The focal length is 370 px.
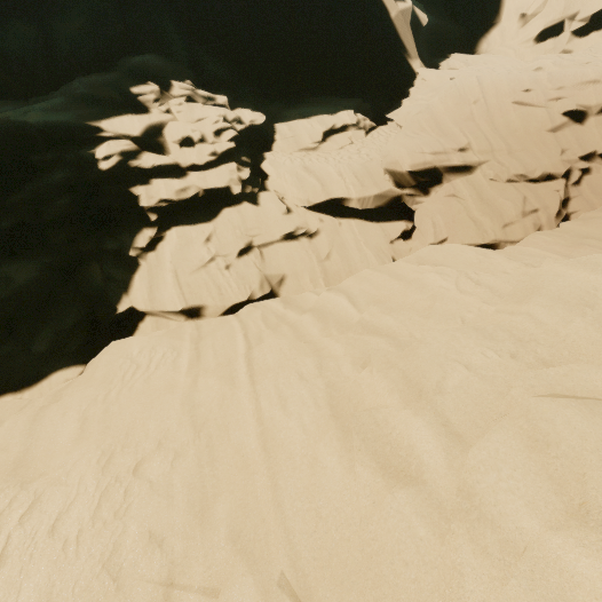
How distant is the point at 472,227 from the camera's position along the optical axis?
43.1 ft

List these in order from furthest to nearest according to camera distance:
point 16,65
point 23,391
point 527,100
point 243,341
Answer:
point 527,100 > point 16,65 > point 23,391 > point 243,341

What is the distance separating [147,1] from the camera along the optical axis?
15.0m

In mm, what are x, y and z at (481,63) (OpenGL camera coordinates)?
(9558, 12596, -18347)

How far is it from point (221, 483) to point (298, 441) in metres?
1.13

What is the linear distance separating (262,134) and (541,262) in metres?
12.9

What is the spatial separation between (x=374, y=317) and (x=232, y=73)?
1580 cm

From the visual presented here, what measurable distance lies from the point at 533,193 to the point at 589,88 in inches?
230

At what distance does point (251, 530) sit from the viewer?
13.2 feet

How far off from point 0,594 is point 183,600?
2056 mm

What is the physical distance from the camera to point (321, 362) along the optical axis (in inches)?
210

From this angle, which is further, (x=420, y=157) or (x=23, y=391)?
(x=420, y=157)

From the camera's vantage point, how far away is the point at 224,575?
3798 millimetres

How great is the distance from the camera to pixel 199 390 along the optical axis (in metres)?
5.90

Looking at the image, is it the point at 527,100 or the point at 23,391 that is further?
the point at 527,100

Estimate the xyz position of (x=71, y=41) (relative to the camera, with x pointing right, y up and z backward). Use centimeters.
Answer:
(-888, 1007, -1368)

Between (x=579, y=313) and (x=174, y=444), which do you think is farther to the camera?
(x=174, y=444)

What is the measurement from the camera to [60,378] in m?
10.7

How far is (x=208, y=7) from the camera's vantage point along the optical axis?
15839mm

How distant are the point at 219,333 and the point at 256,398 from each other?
314cm

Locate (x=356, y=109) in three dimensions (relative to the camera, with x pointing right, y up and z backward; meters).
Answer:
(2.71, 9.33, -17.09)

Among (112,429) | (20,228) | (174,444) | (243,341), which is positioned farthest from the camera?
(20,228)

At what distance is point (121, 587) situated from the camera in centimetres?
385
